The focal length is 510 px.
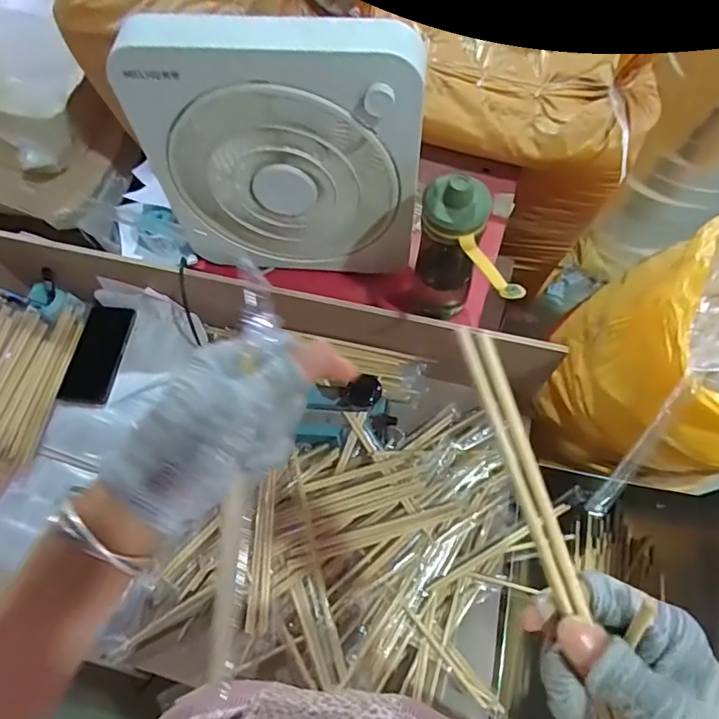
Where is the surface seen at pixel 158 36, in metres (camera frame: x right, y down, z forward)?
(-0.194, -0.312, 0.494)

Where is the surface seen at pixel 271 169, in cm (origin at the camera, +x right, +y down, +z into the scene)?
(-10.4, -22.4, 60.3)

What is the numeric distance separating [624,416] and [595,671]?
52.6 cm

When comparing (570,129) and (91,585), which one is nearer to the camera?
(91,585)

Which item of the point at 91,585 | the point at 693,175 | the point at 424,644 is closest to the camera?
the point at 91,585

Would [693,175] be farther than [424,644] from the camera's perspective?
Yes

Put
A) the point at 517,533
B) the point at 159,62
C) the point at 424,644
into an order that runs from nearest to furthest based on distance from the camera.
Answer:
the point at 159,62 → the point at 424,644 → the point at 517,533

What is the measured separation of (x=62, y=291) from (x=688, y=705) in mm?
945

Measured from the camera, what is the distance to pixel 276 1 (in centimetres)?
82.5

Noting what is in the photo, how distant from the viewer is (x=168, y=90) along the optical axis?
1.720ft

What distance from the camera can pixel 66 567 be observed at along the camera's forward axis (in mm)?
236

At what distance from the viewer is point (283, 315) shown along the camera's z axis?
71.6 cm

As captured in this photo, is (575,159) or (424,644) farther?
(575,159)

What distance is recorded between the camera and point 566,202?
896 mm

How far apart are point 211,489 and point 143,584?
21.34 inches

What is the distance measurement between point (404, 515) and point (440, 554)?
0.233ft

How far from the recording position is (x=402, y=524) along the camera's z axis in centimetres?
69.6

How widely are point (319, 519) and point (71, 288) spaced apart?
1.794 ft

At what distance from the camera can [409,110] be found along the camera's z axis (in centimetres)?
53.3

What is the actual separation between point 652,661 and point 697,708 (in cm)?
2.3

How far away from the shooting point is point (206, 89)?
52.6 cm

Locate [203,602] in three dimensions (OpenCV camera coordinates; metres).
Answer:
(-0.214, 0.333, 0.699)

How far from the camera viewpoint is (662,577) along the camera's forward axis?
0.772 m
